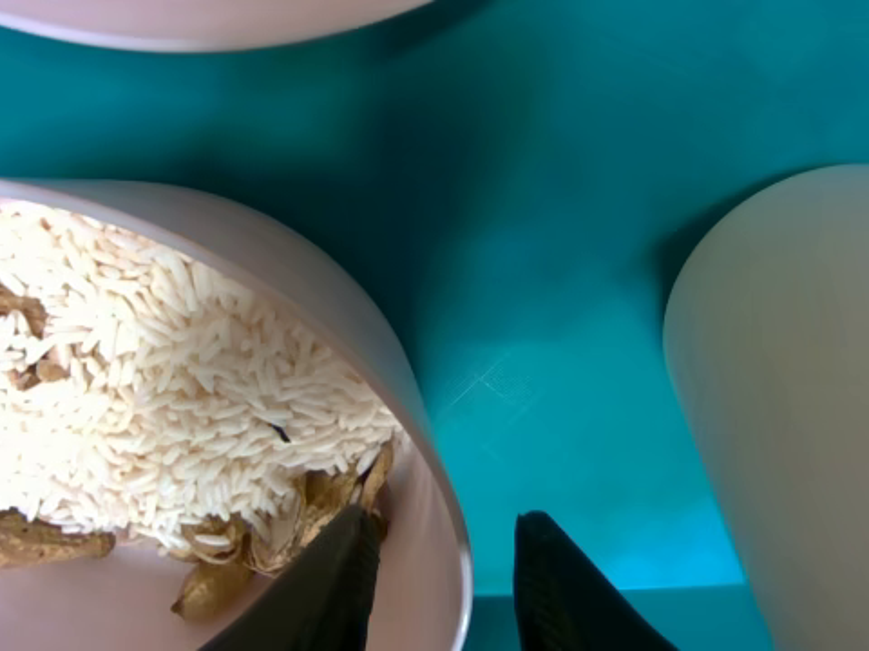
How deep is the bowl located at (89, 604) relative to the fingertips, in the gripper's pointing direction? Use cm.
1.9 cm.
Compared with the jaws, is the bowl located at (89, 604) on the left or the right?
Left.
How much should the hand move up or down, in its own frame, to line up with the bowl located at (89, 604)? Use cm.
4.1 cm down.
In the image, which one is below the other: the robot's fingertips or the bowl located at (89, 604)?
The bowl located at (89, 604).
